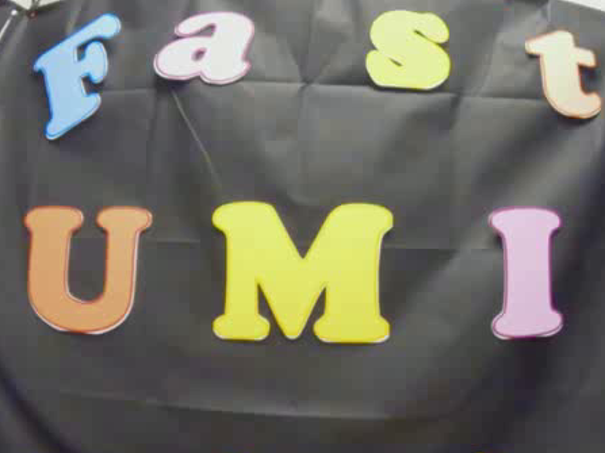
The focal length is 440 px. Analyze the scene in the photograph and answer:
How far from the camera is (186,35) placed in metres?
0.916

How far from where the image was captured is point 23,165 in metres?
0.895

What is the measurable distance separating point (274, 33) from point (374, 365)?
857 mm

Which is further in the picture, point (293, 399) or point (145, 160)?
point (145, 160)

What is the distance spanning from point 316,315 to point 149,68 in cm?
74.4

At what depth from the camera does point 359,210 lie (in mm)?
848

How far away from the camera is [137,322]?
0.843 meters

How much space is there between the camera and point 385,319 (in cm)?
81.8

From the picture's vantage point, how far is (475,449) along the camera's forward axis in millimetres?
761

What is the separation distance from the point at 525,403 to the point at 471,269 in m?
0.366

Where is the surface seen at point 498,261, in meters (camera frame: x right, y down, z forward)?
(0.391, 0.076, 0.810)

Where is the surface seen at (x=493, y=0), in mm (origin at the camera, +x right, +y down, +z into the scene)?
(449, -688, 897)

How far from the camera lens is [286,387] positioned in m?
0.814

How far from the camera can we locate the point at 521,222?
81.3 centimetres

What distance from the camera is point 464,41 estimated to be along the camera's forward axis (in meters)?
0.882

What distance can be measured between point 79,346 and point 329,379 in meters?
0.548

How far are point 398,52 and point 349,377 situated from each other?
79.9cm

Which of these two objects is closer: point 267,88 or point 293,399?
point 293,399

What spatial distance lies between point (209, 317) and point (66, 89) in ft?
2.390

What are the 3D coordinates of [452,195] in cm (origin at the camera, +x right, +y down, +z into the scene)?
(29.8, -7.6, 83.9)
